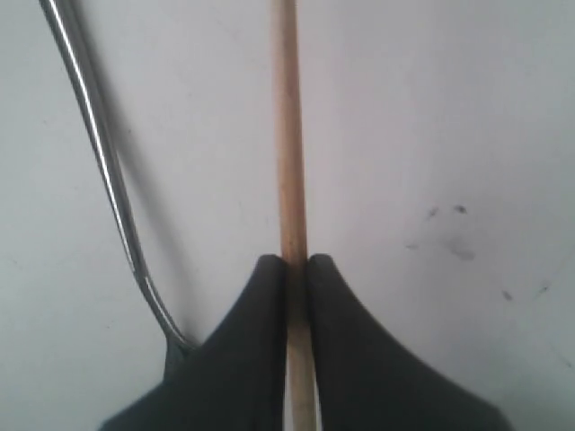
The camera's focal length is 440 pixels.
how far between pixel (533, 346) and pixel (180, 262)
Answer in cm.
12.4

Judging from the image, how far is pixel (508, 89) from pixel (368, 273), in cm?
7.0

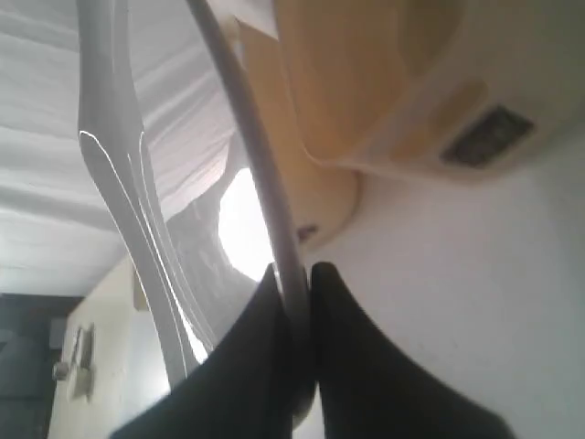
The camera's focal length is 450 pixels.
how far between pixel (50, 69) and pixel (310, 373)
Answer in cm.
85.7

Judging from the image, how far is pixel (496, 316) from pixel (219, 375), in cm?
33.6

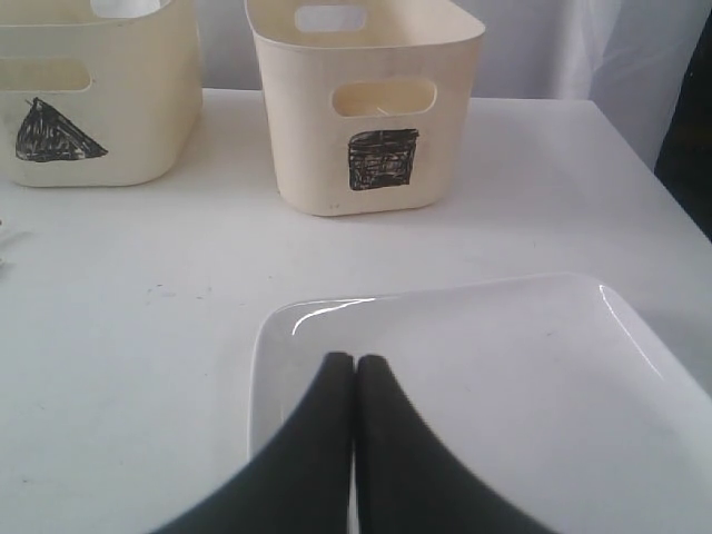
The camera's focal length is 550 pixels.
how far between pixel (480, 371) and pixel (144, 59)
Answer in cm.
35.5

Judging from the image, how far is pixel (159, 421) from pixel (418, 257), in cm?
22.2

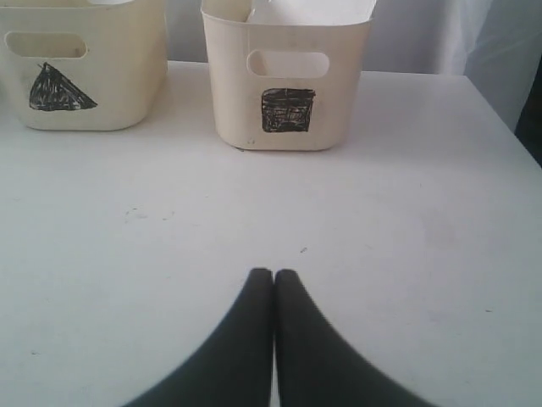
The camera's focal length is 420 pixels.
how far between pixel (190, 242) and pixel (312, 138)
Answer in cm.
19.5

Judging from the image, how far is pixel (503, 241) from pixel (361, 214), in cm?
12.5

